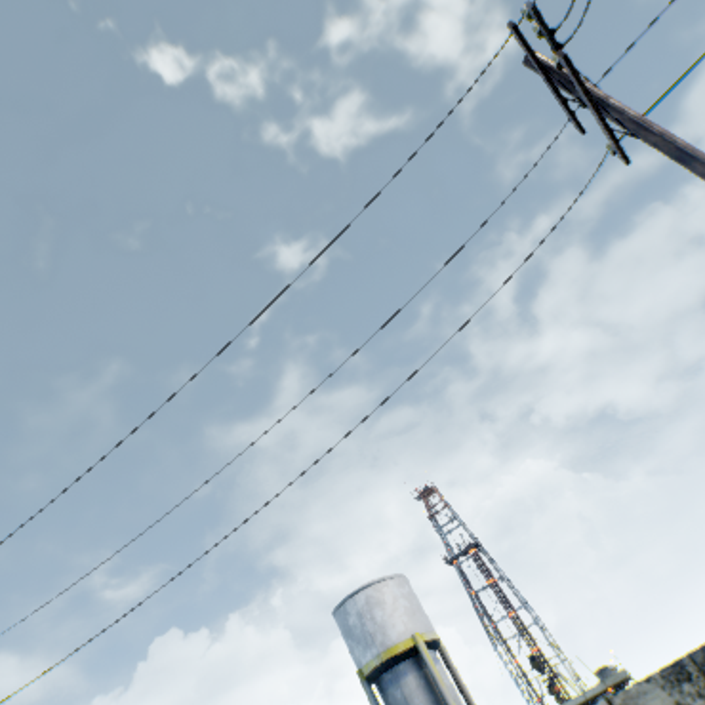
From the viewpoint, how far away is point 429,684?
26.7m

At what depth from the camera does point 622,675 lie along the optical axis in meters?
62.4

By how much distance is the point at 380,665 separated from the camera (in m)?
27.2

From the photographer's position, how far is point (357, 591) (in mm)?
28856

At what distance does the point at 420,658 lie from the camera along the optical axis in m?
27.4

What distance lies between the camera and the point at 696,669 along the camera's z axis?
27.9 ft

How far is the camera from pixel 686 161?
674 cm

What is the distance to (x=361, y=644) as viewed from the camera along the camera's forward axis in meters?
27.9
